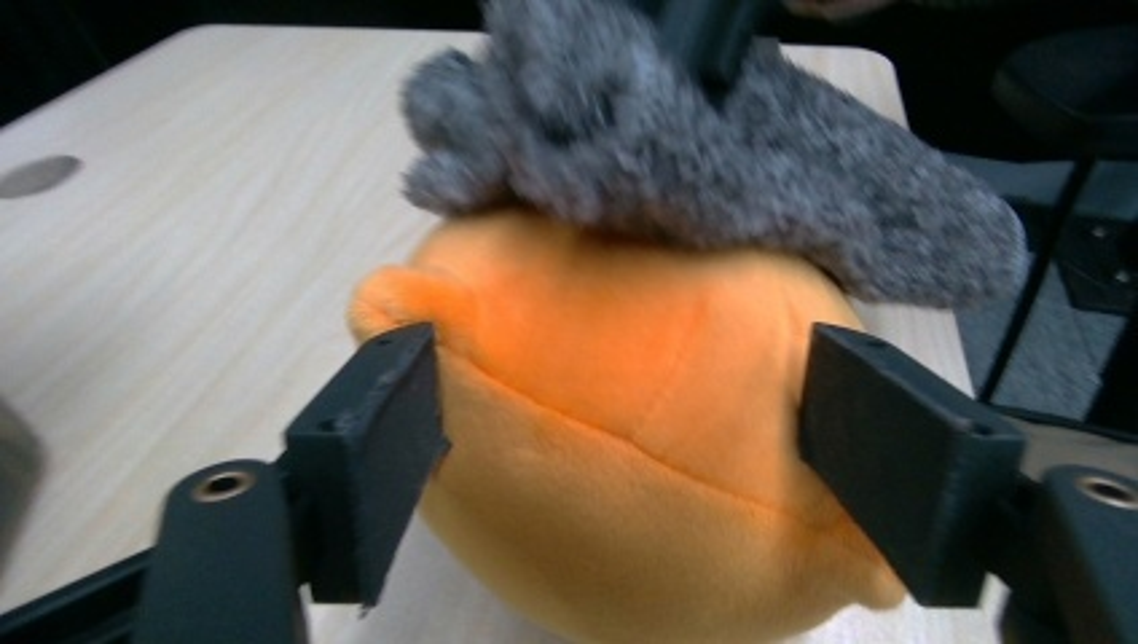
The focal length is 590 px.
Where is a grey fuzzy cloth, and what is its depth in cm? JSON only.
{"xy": [567, 124], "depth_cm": 10.5}
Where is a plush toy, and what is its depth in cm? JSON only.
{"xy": [675, 224], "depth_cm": 10.8}
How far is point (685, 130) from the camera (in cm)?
10.6
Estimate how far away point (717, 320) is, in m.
0.10
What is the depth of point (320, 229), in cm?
30.4
